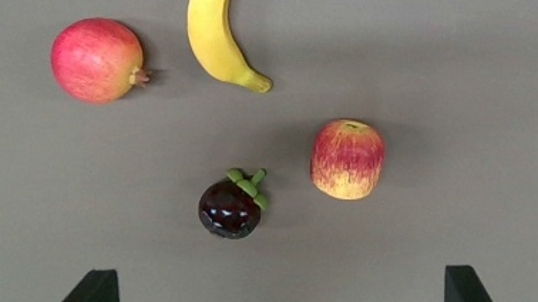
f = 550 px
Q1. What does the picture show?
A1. Four pieces of what look like toy or real fruit, including a banana and a red and yellow apple, lie on a plain grey surface with two dark gripper tips at the bottom edge.

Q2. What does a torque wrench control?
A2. How tightly a bolt is turned

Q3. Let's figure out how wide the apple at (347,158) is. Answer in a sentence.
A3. I'd estimate 2.6 inches.

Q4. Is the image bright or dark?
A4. Bright

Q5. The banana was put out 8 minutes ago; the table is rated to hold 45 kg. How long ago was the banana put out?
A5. The banana was put out 8 minutes ago.

